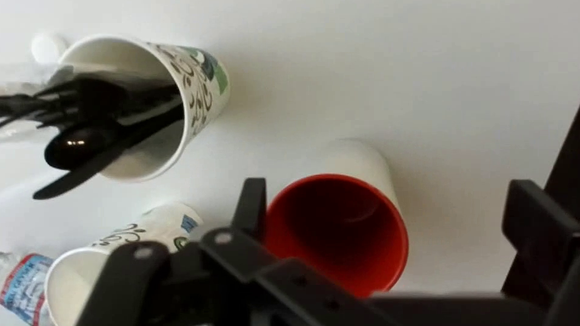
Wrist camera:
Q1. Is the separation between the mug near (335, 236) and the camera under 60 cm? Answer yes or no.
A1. Yes

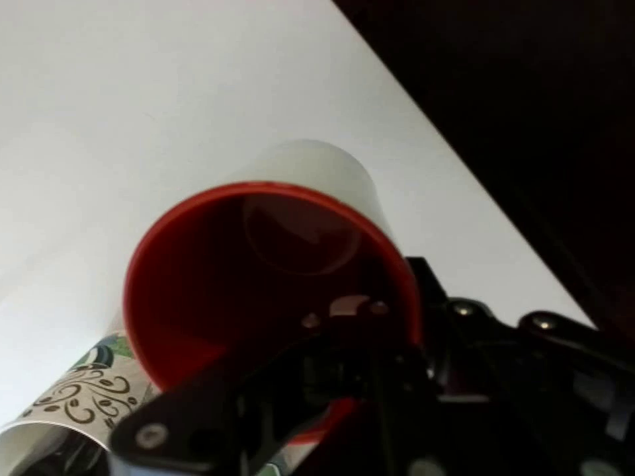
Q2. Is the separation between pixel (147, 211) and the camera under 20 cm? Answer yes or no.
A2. No

